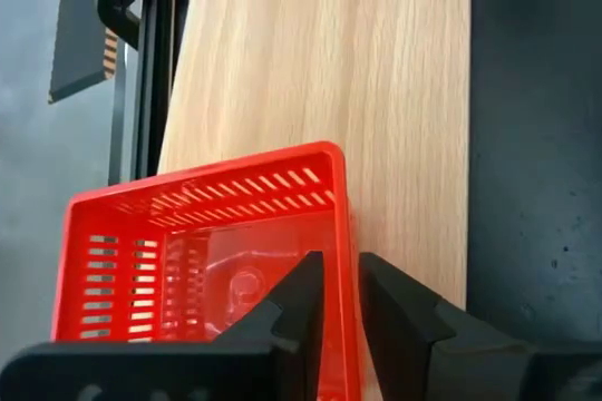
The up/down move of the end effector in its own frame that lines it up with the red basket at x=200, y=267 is 5.1 cm down.
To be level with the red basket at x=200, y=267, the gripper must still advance 8.8 cm.
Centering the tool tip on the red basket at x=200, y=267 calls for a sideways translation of 7.4 cm to the left.
